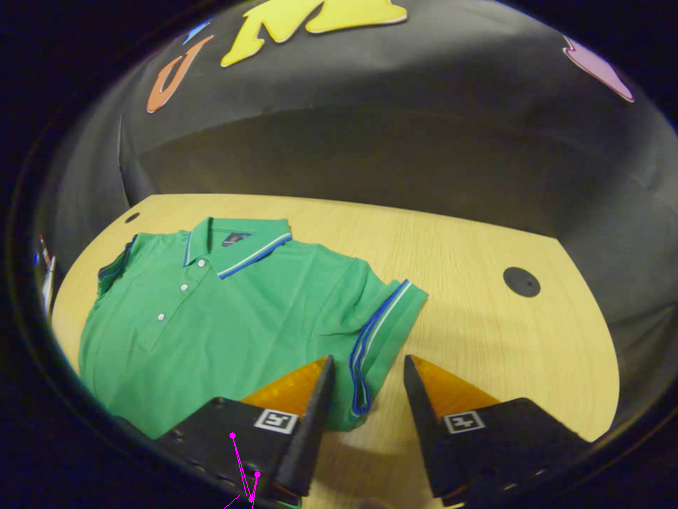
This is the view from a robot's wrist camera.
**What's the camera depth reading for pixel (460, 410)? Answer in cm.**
about 6.2cm

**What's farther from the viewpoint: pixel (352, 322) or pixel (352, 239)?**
pixel (352, 239)

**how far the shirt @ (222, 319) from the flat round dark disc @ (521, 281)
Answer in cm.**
about 31.5cm

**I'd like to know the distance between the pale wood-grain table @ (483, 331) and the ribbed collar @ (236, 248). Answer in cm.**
about 28.7cm

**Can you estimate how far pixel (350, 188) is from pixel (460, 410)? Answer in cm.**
about 34.1cm

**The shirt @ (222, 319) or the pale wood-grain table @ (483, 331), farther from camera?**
the shirt

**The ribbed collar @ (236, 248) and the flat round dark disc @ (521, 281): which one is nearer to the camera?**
the flat round dark disc

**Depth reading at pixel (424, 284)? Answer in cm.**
about 20.2cm

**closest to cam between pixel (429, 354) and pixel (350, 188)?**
pixel (429, 354)

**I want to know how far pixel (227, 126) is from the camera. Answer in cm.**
about 30.4cm

